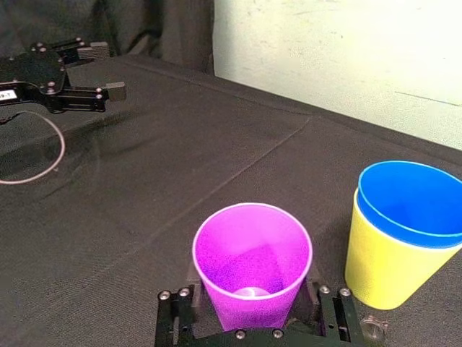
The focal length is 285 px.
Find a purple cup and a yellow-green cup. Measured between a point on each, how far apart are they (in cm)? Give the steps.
Purple cup: at (252, 268), depth ≈ 20.7 cm
Yellow-green cup: at (390, 275), depth ≈ 17.2 cm
Offset in the image plane ≈ 8.1 cm
Depth offset = 20.7 − 17.2 = 3.5 cm
Total distance = √(offset in the image plane² + depth offset²) = √(8.1² + 3.5²) = 8.8 cm
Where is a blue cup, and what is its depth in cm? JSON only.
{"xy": [411, 196], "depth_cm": 19.3}
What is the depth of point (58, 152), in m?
0.39
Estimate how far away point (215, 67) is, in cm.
98.4
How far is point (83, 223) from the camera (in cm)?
28.6
